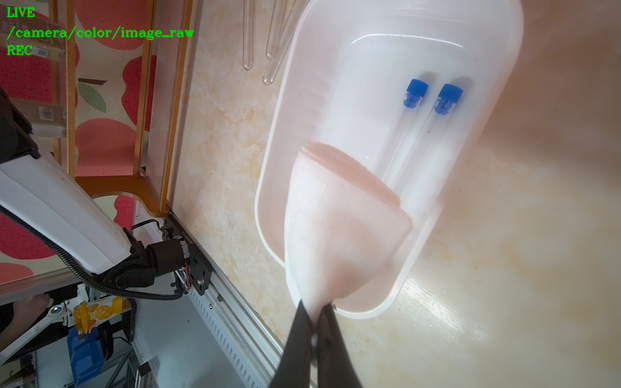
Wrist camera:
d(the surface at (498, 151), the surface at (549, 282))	9.5 cm
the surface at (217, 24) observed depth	36.8 cm
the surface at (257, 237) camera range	34.3 cm
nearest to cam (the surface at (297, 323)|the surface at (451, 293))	The surface at (297, 323)
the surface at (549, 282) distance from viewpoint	15.8 cm
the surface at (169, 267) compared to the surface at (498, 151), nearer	The surface at (498, 151)
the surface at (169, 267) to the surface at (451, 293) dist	48.0 cm
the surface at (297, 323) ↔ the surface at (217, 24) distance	44.7 cm
